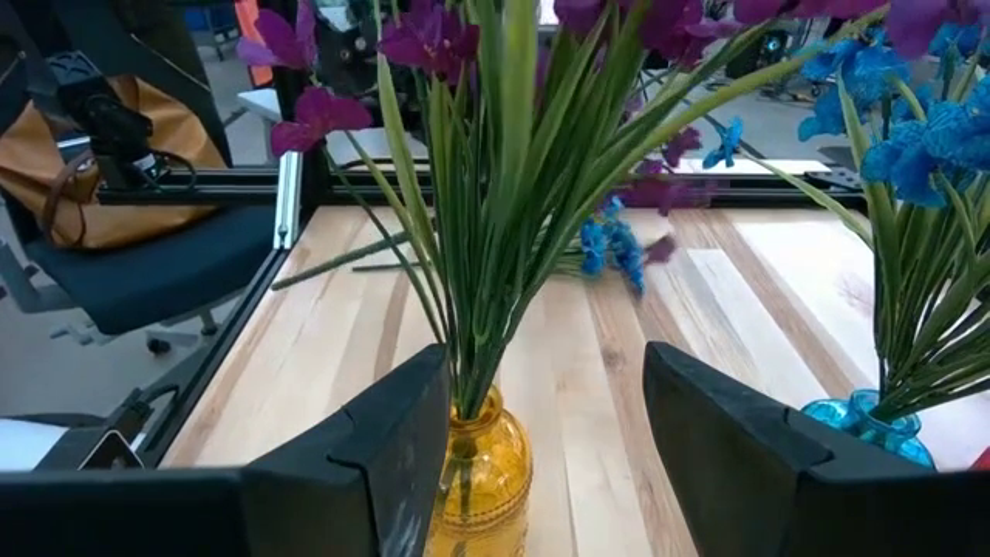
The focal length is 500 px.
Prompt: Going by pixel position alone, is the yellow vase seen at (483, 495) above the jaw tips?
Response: no

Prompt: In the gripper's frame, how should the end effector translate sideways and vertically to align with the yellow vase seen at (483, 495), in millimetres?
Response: left by 19 millimetres, down by 113 millimetres

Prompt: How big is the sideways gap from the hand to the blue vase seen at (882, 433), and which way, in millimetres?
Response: right by 176 millimetres

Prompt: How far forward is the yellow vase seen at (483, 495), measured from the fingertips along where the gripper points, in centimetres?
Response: 8.1 centimetres

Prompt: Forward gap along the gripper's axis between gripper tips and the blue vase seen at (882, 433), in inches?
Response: 4.2 inches

